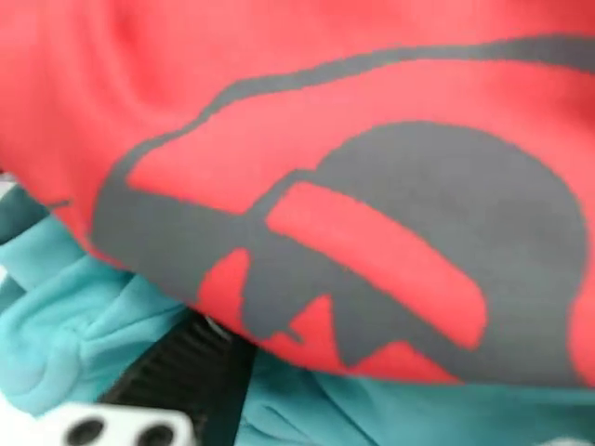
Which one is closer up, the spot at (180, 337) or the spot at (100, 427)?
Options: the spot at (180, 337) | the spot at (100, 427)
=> the spot at (100, 427)
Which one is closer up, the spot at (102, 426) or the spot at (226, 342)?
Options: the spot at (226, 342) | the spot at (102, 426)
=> the spot at (102, 426)
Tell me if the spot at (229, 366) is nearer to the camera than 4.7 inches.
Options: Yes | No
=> Yes
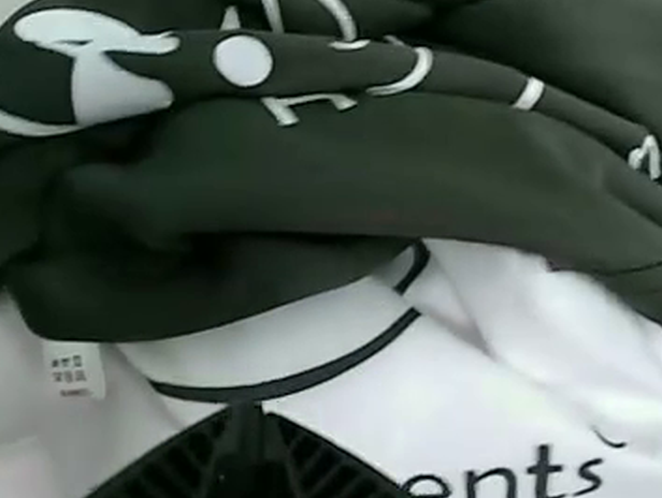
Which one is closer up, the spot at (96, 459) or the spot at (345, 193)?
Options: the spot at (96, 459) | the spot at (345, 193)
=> the spot at (345, 193)
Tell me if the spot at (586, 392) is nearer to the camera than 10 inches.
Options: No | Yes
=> Yes
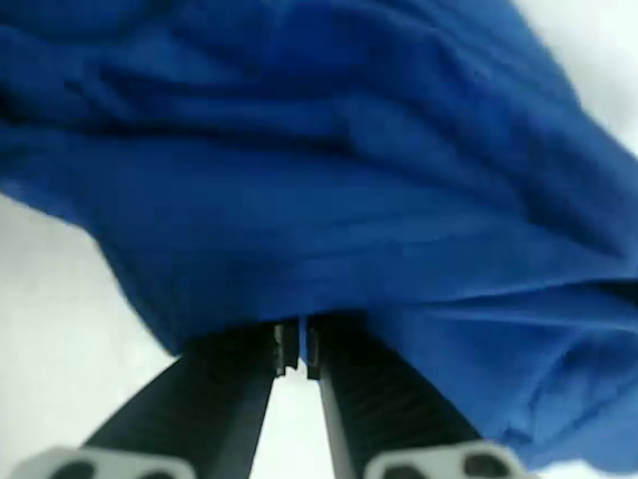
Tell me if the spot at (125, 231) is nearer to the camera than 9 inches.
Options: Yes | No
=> Yes
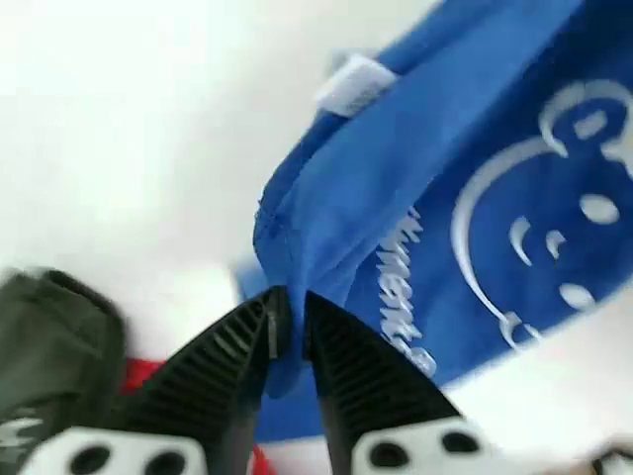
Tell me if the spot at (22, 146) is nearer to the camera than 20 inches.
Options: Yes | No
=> Yes
